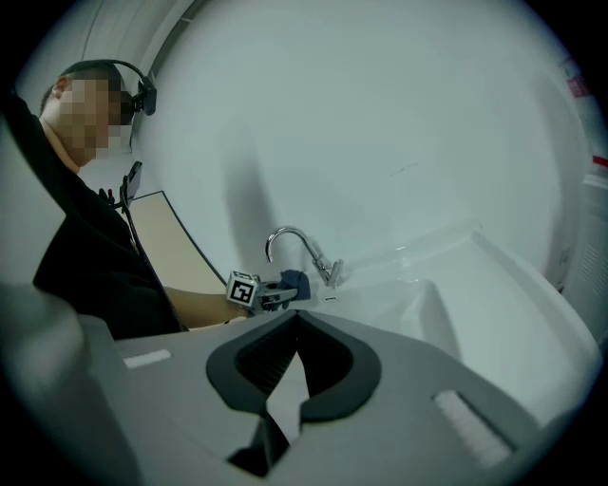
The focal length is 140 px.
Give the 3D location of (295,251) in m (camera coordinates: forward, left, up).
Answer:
(0.587, 0.028, -0.042)

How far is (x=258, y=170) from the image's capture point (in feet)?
1.650

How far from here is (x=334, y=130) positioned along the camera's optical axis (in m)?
0.352

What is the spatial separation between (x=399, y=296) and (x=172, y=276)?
119.2 cm

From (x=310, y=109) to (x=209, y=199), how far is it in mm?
640

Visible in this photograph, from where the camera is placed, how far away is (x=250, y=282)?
346 mm

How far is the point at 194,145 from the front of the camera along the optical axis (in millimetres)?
570

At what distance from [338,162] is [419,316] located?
0.499 m

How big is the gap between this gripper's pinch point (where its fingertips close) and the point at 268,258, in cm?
34.0

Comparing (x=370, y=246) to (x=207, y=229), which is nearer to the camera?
(x=370, y=246)

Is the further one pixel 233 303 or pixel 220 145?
pixel 220 145

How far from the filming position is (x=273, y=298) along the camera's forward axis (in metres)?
0.371

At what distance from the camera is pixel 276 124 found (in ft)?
1.327

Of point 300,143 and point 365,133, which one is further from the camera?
point 300,143

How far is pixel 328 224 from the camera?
0.481m

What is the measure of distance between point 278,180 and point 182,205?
0.816 m

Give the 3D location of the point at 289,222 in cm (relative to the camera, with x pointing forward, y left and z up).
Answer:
(54.5, 5.1, 7.0)

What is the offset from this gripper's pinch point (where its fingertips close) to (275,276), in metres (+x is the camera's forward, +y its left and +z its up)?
(0.593, 0.131, -0.127)

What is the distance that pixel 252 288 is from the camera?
34.3 cm

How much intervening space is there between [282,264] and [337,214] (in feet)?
1.131

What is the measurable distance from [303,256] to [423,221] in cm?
44.0

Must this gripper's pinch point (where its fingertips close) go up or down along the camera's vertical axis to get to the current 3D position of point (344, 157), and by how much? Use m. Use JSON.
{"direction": "up", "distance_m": 0.298}

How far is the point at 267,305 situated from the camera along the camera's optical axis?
1.189 ft

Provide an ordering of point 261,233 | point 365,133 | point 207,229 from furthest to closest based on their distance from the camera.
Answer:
point 207,229, point 261,233, point 365,133

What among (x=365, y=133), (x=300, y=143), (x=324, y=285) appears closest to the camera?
(x=365, y=133)

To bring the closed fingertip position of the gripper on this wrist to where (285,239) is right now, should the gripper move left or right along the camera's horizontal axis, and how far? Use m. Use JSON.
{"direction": "left", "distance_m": 0.064}

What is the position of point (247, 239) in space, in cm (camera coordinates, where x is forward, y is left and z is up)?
(67.5, 26.9, 0.6)
